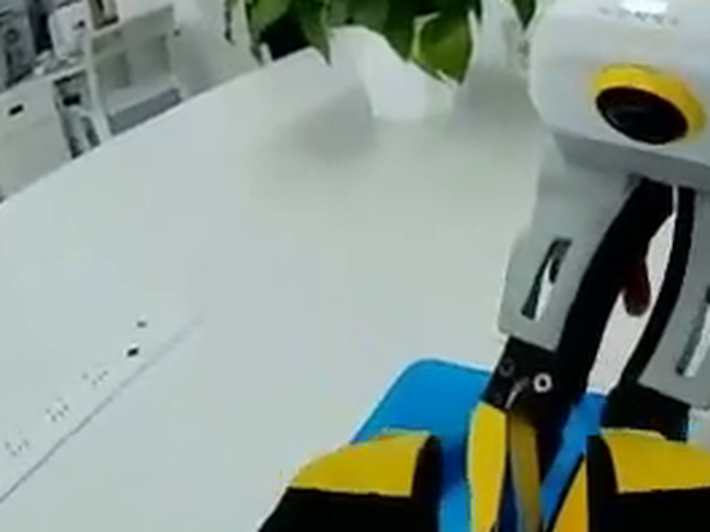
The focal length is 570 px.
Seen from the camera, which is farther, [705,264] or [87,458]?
[87,458]

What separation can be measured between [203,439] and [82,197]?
1.739 feet

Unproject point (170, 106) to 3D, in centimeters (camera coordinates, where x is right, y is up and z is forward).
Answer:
(-87.4, 68.4, 244.7)

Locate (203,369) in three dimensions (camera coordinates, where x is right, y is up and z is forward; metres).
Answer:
(-0.102, -0.069, 0.363)

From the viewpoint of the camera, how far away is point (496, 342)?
0.322 meters

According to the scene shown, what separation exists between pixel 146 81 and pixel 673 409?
268.1cm

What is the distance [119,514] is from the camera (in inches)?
10.70

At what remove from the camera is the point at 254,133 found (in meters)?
0.773

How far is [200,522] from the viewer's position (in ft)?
0.856

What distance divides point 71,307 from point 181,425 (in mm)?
216

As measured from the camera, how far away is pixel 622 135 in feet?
0.405

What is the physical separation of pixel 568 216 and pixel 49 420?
35.9 cm

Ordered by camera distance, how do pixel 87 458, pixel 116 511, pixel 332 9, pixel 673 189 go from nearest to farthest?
pixel 673 189 < pixel 116 511 < pixel 87 458 < pixel 332 9

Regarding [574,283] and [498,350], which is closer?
[574,283]

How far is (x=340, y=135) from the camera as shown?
2.245 feet

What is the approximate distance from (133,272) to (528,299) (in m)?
0.422

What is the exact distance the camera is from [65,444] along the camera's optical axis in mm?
324

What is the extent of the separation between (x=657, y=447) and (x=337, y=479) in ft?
0.191

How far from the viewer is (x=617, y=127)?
0.393 feet

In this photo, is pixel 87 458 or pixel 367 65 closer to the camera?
pixel 87 458

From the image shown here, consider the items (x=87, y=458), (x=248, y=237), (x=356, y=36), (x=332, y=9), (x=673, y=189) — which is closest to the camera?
(x=673, y=189)

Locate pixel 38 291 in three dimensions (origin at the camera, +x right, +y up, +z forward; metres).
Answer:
(-0.321, -0.037, 0.507)

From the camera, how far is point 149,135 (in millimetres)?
899
